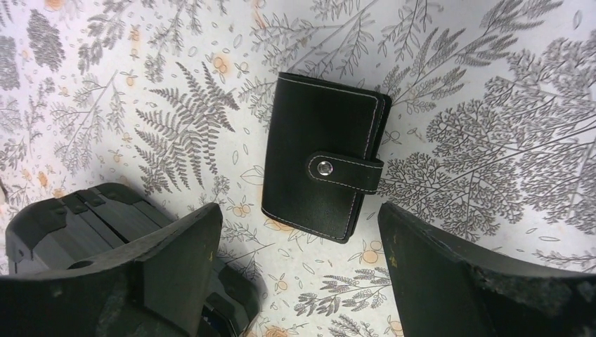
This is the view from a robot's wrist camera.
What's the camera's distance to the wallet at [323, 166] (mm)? 195
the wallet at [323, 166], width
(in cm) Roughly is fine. 8
